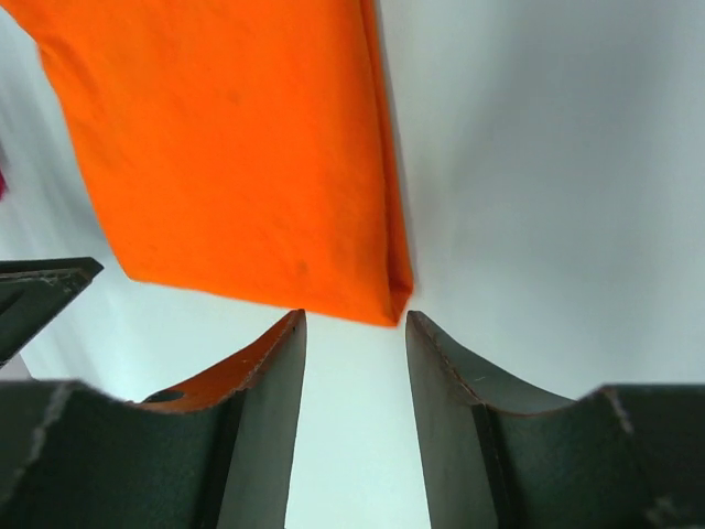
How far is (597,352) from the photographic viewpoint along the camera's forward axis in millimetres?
150

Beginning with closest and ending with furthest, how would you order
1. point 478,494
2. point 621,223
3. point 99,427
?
point 99,427, point 478,494, point 621,223

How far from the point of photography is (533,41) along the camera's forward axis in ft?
0.402

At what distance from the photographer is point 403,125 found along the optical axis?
0.155 meters

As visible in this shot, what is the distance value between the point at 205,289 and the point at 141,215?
58 millimetres

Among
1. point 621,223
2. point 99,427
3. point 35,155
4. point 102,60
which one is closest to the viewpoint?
point 99,427

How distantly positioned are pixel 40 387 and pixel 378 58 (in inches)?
5.67

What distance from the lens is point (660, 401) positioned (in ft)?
0.109

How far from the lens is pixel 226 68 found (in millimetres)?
175

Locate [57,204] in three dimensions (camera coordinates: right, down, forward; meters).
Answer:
(-0.239, -0.050, 0.339)

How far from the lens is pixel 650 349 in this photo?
0.140m

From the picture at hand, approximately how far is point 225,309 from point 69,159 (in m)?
0.161

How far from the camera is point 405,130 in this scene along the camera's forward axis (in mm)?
155

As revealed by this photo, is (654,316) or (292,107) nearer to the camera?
(654,316)

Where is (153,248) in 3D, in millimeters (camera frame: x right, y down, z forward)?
(-125, -12, 262)

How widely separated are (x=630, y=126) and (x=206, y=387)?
12.7 centimetres

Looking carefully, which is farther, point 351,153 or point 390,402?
point 390,402

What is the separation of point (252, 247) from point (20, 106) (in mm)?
238

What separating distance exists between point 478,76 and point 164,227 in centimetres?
19.0

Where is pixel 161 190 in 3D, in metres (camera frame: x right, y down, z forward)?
(-0.107, -0.042, 0.233)

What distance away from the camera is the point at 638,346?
14.1cm

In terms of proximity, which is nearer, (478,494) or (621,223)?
(478,494)

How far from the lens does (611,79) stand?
11.6cm
